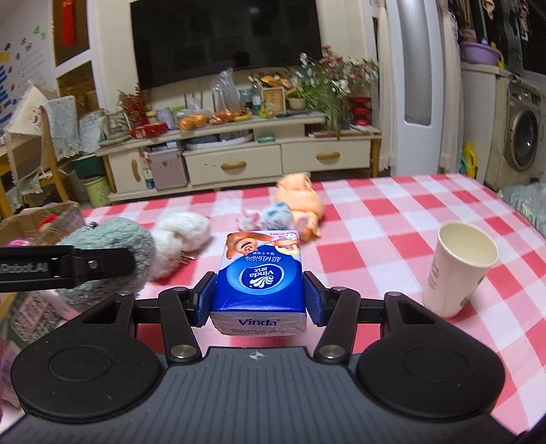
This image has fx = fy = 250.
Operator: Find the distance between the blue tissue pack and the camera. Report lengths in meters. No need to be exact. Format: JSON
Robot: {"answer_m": 0.12}
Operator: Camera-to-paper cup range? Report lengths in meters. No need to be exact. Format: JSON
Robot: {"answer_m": 0.15}
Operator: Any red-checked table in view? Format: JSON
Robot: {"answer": true}
